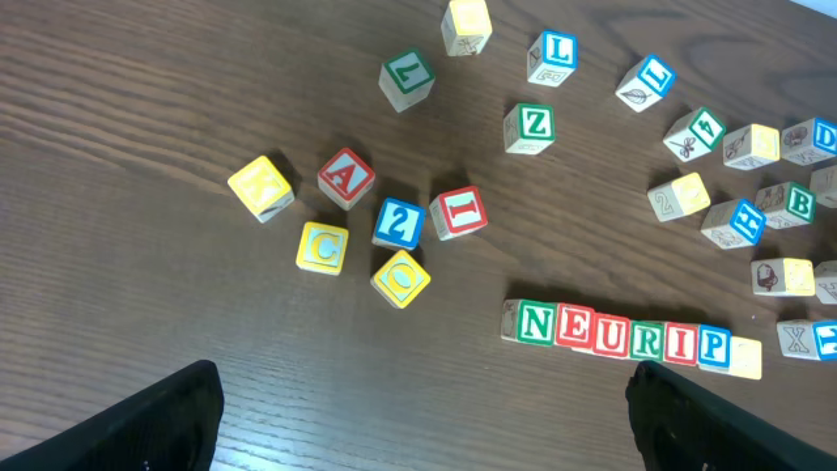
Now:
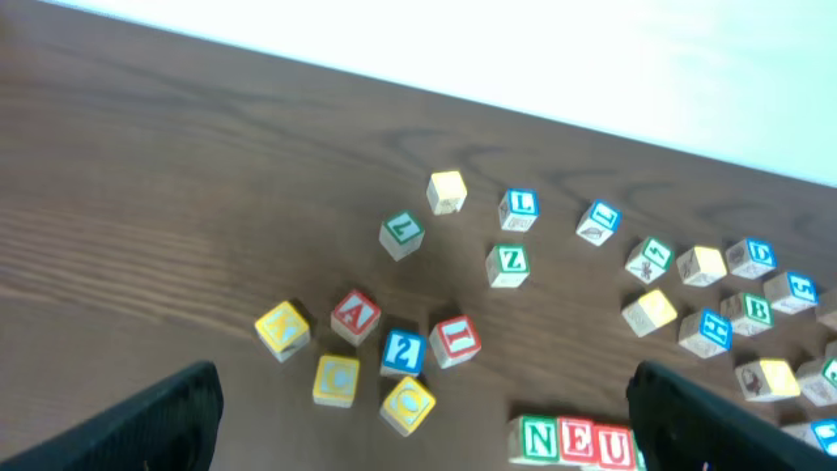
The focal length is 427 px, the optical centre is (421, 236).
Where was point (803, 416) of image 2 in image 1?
[805, 314]
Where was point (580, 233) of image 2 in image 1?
[620, 95]
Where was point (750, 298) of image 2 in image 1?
[795, 190]
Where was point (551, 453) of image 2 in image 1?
[546, 336]
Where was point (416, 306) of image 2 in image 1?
[417, 169]
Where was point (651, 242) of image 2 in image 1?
[703, 114]
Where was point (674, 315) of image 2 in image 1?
[706, 203]
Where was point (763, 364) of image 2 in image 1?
[786, 262]
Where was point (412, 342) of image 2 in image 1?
[410, 212]
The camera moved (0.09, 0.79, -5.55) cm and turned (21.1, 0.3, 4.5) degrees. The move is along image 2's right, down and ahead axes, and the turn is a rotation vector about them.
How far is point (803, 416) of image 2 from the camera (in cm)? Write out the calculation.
Same point in image 1: (805, 314)
Lens distortion: small
Without the rotation = (805, 314) rotated by (-21.1, -0.3, -4.5) degrees = (865, 459)
Parallax in x = 865 - 803 = 62 px
Pixels from centre = 865 - 421 = 444 px
Depth = (focal length * move right - pixels from centre * move ahead) / parallax = (427 * 0.09 - 444 * (-5.55)) / 62 = (38.43 - (-2464.2)) / 62 = 2502.63 / 62 = 40.4 cm
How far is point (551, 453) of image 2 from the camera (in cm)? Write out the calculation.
Same point in image 1: (546, 336)
Lens distortion: small
Without the rotation = (546, 336) rotated by (-21.1, -0.3, -4.5) degrees = (581, 514)
Parallax in y = 514 - 453 = 61 px
Pixels from centre = 514 - 236 = 278 px
Depth = (focal length * move down - pixels from centre * move ahead) / parallax = (427 * 0.79 - 278 * (-5.55)) / 61 = (337.33 - (-1542.9)) / 61 = 1880.23 / 61 = 30.8 cm
